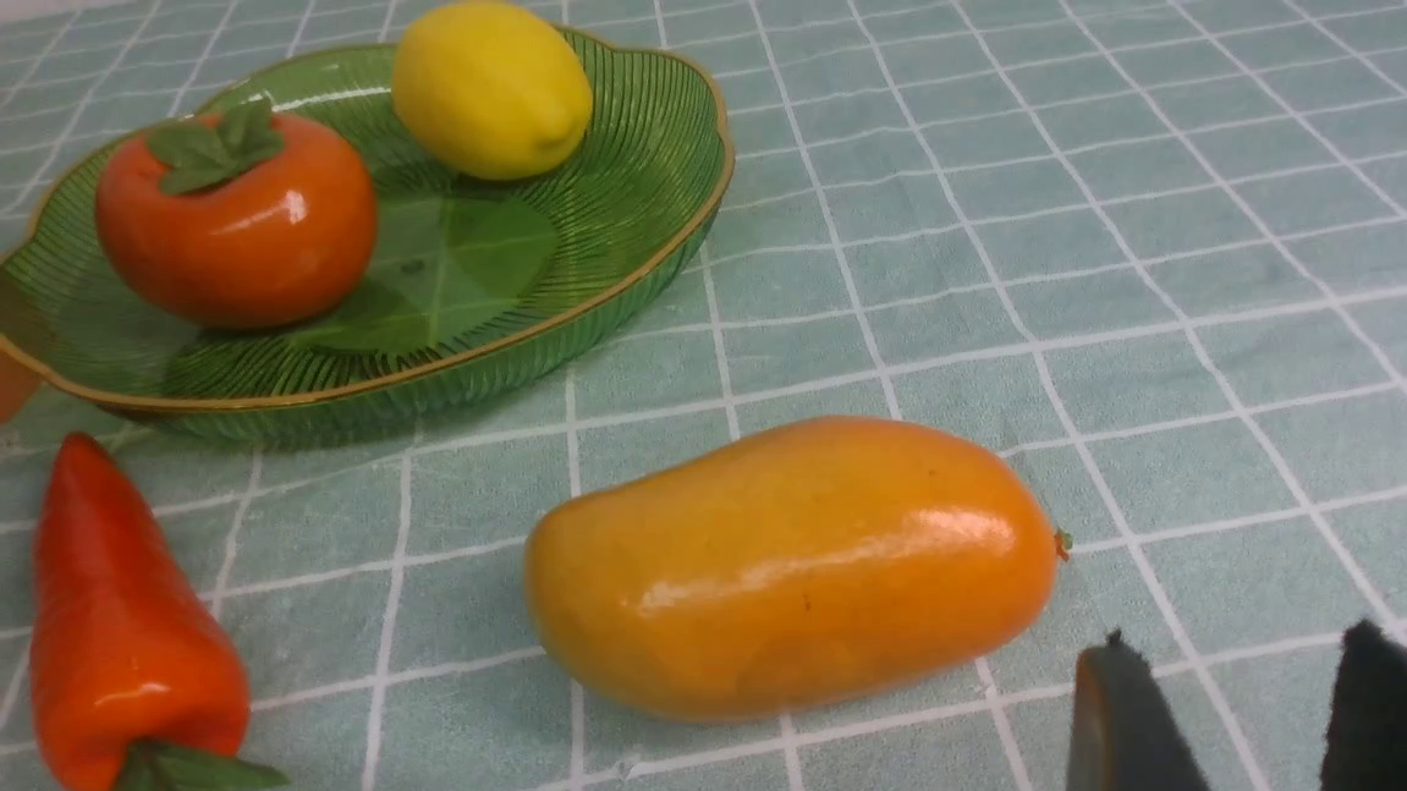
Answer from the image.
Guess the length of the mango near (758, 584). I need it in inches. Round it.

Somewhere around 4 inches.

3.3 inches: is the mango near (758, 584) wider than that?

nope

